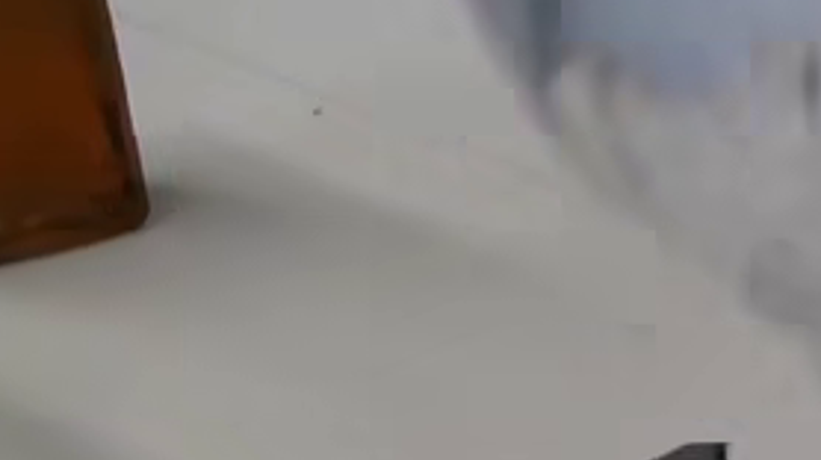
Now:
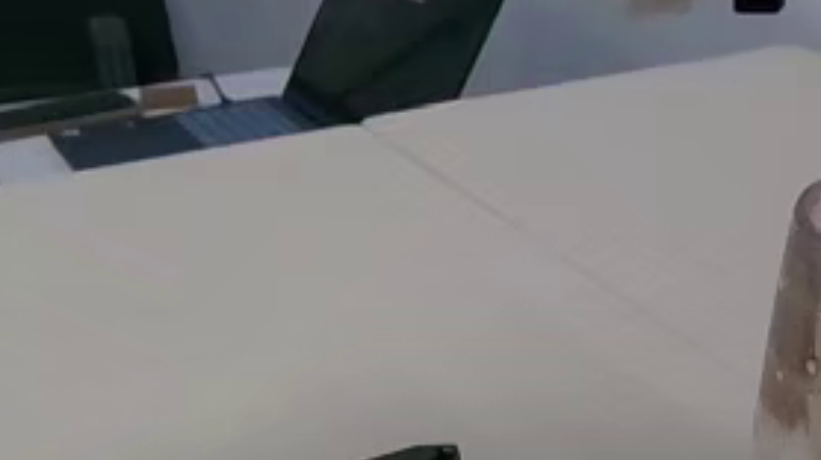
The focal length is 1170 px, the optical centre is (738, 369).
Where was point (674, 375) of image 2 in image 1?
[394, 193]
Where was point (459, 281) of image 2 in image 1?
hidden
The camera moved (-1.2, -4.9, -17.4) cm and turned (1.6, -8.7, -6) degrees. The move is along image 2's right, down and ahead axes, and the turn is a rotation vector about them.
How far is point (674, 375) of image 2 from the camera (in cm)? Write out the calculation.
In image 1: (394, 193)
Lens distortion: small
Corrected for the turn = (394, 193) rotated by (-1.6, 8.7, 6) degrees = (598, 207)
Disparity in y = 207 - 375 = -168 px
Pixels from centre = 207 - 369 = -162 px
Depth = (focal length × move down - pixels from centre × move ahead) / disparity = (1170 × (-4.9) - (-162) × (-17.4)) / (-168) = (-5733 - 2818.8) / (-168) = -8551.8 / (-168) = 50.9 cm
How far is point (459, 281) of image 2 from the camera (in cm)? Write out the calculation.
In image 1: hidden, so can't triangulate
Estimated depth ≈ 58.4 cm
